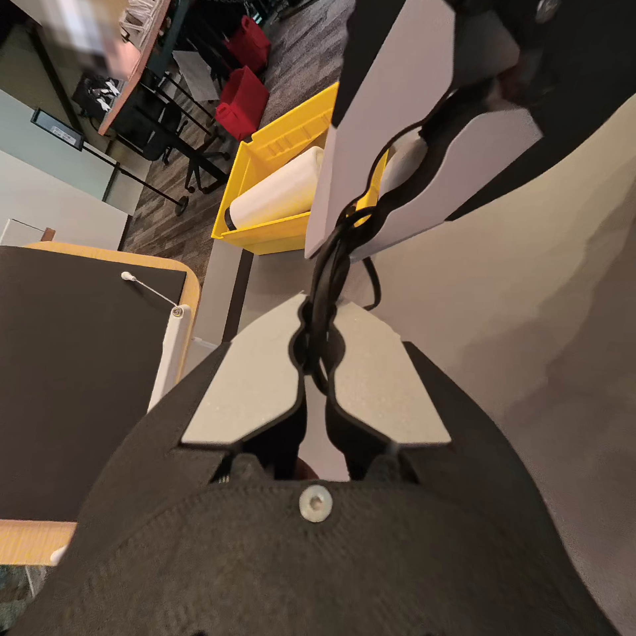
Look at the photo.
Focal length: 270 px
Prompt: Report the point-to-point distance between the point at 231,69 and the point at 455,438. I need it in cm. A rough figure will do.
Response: 369 cm.

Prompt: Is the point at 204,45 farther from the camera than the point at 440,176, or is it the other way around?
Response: The point at 204,45.

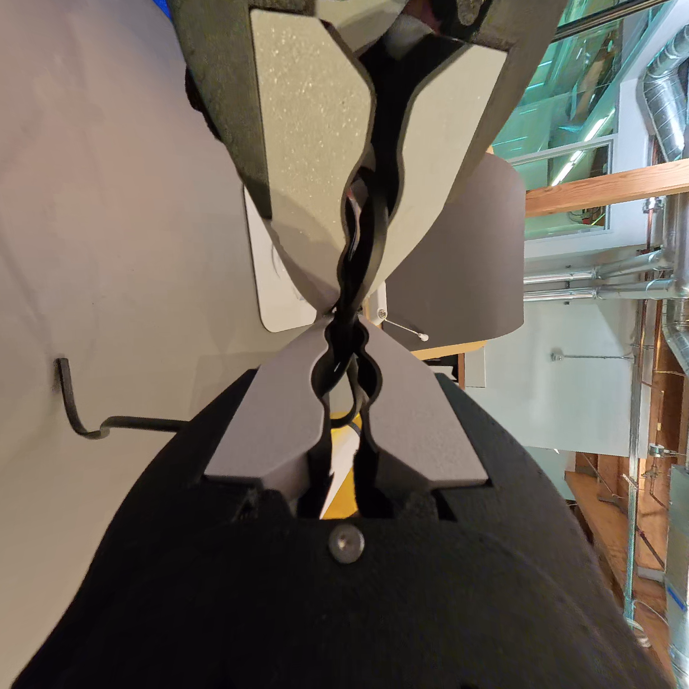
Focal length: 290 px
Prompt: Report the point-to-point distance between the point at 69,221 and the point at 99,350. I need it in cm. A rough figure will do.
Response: 10 cm.

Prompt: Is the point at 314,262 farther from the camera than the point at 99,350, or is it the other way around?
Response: The point at 99,350.

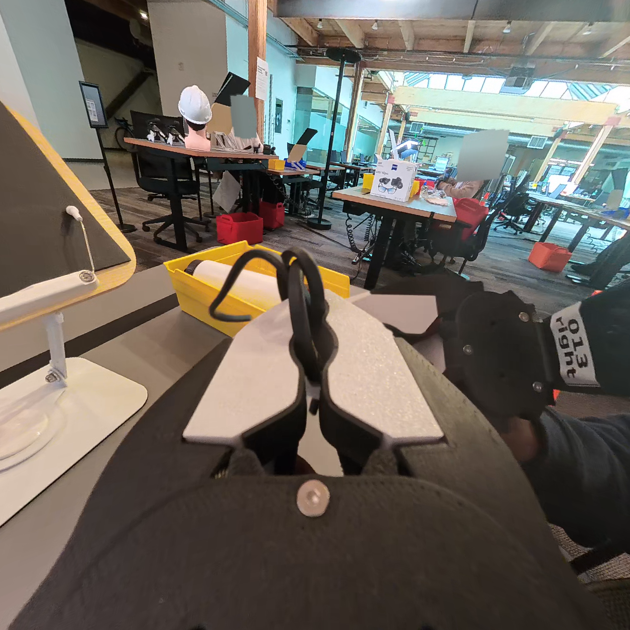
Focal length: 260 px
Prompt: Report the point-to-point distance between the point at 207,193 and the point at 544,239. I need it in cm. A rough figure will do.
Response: 600 cm.

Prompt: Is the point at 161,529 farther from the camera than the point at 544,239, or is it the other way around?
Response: The point at 544,239.

